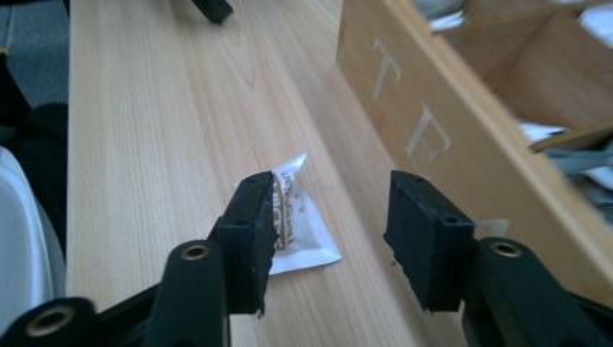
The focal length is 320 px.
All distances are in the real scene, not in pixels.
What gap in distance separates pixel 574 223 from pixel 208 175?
171mm

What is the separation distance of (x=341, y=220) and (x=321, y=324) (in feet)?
0.180

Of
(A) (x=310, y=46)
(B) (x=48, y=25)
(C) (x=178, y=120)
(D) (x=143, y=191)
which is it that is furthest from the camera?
(B) (x=48, y=25)

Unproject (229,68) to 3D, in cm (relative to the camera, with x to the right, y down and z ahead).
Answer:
(-5.9, -8.0, 24.0)

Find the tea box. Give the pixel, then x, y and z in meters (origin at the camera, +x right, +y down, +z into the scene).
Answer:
(434, 123), at (0.061, -0.024, 0.148)

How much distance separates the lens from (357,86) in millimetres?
219

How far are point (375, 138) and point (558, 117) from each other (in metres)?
0.100

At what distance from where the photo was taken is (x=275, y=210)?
15.4 cm

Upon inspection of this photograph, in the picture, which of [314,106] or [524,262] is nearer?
[524,262]

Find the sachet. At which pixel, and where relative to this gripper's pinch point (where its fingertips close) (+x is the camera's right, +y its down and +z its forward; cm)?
(301,232), offset (-1.1, 2.4, 4.9)

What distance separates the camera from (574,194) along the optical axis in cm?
10.2

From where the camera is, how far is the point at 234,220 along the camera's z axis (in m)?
0.074

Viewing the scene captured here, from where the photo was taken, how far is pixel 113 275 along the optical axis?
0.159m

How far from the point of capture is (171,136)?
8.07 inches

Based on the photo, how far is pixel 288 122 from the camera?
213 millimetres

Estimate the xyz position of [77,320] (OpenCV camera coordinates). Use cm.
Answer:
(-4.0, 2.6, 5.4)

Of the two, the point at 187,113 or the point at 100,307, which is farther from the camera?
the point at 187,113

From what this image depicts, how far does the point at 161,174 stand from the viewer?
190 mm

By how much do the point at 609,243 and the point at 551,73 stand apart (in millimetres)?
111
